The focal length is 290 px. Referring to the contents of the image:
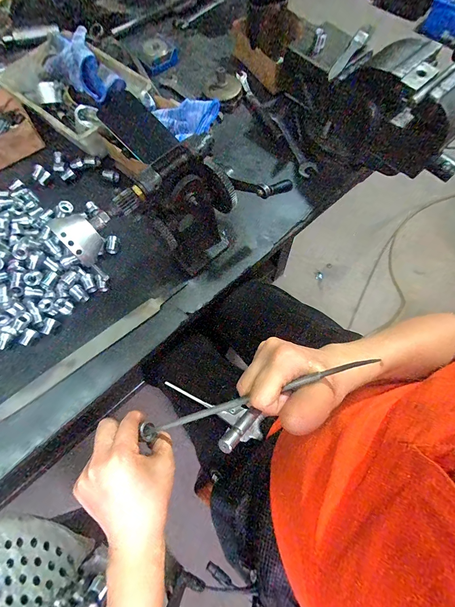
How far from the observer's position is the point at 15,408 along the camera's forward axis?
1.274ft

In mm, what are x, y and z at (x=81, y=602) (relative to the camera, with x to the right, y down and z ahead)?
(-167, 341, 333)

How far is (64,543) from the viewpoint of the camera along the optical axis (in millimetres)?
370

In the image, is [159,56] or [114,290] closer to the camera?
[114,290]

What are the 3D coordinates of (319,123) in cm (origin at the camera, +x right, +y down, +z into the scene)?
(16.0, -31.4, 51.0)

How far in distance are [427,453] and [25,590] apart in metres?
0.497

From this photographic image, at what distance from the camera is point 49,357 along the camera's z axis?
0.412 meters

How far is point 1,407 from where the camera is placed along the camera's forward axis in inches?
15.32

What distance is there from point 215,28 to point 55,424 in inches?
33.09

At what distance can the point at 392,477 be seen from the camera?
8.74 inches

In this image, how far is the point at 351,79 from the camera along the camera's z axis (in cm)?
42.7

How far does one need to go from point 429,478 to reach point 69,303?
0.454 metres

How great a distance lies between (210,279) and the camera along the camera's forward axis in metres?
0.455

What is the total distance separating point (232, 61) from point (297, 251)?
2.028 ft

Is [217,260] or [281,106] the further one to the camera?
[281,106]

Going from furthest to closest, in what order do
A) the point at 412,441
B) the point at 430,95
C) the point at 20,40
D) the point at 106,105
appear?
the point at 20,40 → the point at 106,105 → the point at 430,95 → the point at 412,441

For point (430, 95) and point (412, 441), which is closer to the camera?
point (412, 441)

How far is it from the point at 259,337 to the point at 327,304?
0.625 m

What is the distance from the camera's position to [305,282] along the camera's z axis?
3.493 ft

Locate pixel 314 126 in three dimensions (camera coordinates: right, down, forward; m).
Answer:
(0.154, -0.314, 0.517)

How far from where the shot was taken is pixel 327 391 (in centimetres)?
22.8

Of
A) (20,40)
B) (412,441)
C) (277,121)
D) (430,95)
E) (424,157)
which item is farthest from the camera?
(20,40)

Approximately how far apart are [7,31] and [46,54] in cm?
23.6
